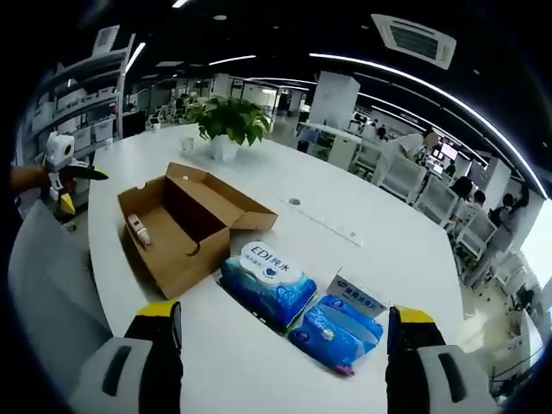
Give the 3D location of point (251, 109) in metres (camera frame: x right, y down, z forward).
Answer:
(-0.145, -0.486, 0.663)

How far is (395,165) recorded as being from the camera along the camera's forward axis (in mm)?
2031

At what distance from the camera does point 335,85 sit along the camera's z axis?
166.06 inches

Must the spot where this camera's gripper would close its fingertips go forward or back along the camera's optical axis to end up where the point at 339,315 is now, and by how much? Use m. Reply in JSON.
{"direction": "forward", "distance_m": 0.110}

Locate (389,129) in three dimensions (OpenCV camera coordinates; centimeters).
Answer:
(366.0, -326.3, 505.4)

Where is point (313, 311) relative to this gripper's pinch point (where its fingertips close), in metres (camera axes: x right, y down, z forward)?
(0.030, 0.074, 0.113)

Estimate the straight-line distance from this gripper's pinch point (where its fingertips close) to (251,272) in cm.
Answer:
15.1

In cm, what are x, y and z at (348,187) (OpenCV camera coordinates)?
(29.9, -16.4, 81.2)

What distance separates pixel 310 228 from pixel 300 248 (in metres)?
0.092

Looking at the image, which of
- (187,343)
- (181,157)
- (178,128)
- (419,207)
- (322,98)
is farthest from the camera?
(322,98)

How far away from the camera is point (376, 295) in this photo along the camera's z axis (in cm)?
27.6

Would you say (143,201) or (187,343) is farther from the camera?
(143,201)

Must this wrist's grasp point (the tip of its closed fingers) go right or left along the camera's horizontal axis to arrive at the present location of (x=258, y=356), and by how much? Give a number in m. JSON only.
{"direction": "left", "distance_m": 0.051}

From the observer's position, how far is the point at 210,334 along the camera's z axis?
22.8cm

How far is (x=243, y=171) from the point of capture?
0.721 meters

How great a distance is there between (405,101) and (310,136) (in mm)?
3660

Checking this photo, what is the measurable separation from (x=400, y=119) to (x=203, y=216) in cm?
695.4

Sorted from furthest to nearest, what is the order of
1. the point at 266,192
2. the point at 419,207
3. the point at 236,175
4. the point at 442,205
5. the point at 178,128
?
the point at 419,207, the point at 442,205, the point at 178,128, the point at 236,175, the point at 266,192

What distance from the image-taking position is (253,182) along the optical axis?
65.3cm

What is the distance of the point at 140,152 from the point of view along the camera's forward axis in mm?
758

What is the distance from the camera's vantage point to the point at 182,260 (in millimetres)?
235

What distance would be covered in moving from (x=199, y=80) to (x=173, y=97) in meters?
1.127

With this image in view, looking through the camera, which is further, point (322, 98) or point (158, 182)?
point (322, 98)

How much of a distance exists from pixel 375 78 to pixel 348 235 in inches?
224.07

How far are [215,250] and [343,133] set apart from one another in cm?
379.5

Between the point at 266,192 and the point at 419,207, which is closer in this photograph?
the point at 266,192

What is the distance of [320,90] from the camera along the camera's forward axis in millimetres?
4434
